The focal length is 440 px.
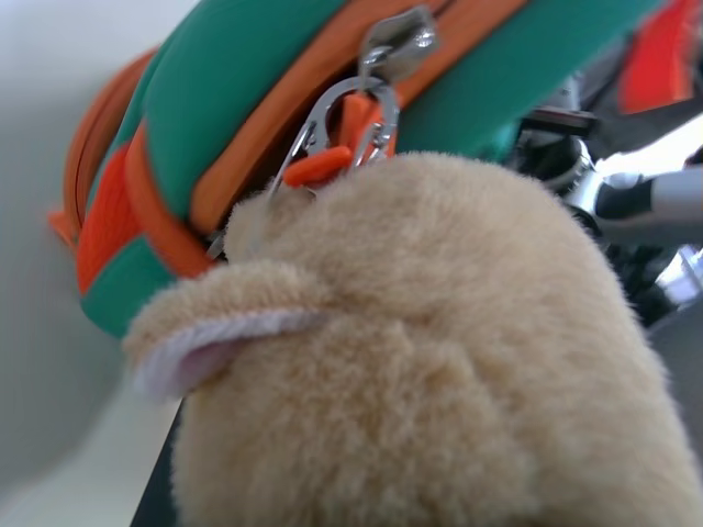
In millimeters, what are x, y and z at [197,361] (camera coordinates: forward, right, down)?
(57, -20, 13)

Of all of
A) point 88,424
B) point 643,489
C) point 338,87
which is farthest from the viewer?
point 88,424

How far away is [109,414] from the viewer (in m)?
0.162

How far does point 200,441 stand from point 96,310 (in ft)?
0.305

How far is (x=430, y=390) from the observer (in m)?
0.047

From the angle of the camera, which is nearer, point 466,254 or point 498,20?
point 466,254

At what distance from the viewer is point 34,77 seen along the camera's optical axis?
20.7cm

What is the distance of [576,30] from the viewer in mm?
85

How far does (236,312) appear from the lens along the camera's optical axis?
0.054 metres

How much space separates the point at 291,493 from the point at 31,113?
228 millimetres

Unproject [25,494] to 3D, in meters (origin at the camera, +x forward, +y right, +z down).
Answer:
(0.140, -0.107, 0.075)

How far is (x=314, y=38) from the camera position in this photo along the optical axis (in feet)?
0.281

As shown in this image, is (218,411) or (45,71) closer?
(218,411)

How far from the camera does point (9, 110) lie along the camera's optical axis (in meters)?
0.192

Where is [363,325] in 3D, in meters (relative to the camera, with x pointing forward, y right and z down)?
(0.052, 0.001, 0.007)

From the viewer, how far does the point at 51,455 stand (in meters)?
0.148

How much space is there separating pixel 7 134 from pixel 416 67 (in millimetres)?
194

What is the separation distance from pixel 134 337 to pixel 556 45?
3.60 inches

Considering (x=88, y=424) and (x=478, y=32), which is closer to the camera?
(x=478, y=32)

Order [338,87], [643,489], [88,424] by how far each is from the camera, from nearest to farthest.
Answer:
[643,489] < [338,87] < [88,424]

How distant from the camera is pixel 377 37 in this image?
7.8 centimetres

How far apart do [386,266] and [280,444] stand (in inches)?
0.97
